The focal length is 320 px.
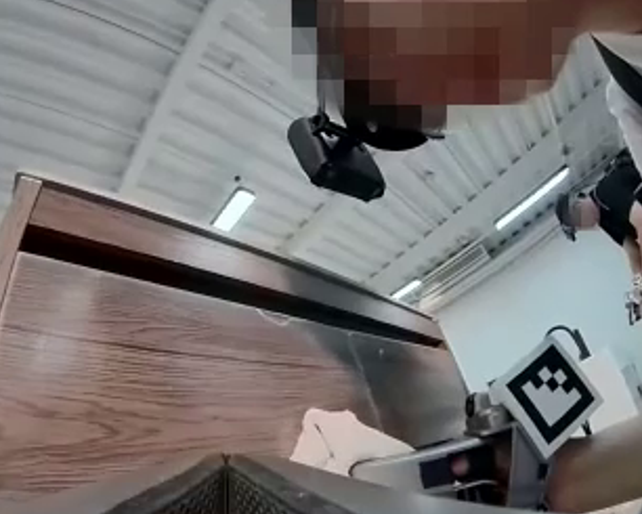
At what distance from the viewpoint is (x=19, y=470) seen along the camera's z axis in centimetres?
8.7

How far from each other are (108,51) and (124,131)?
634 mm

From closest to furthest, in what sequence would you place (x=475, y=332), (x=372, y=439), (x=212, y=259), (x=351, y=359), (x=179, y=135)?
(x=372, y=439)
(x=212, y=259)
(x=351, y=359)
(x=179, y=135)
(x=475, y=332)

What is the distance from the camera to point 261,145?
2.728m

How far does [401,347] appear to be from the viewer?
502mm

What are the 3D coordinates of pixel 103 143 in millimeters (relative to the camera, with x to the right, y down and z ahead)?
(-1661, -983, 2095)

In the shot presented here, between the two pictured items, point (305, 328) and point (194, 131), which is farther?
point (194, 131)

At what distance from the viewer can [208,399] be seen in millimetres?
203

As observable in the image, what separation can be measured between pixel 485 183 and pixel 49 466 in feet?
15.904

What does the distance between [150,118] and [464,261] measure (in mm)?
4744

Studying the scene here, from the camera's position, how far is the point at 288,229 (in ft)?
12.001

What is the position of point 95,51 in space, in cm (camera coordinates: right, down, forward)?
(-139.0, -147.6, 161.7)

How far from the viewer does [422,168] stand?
3642mm

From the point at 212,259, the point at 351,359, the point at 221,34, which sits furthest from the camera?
the point at 221,34

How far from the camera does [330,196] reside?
349.6 cm

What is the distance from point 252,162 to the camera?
111.17 inches

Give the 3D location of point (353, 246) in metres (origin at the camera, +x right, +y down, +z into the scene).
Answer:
(0.427, -0.139, 4.294)

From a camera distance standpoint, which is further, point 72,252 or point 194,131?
point 194,131

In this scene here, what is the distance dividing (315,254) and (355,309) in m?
3.693

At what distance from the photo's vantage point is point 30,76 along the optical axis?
1.477 metres

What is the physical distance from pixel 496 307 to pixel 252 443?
577.0cm

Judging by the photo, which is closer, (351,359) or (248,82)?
(351,359)

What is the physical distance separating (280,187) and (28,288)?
3.097 metres
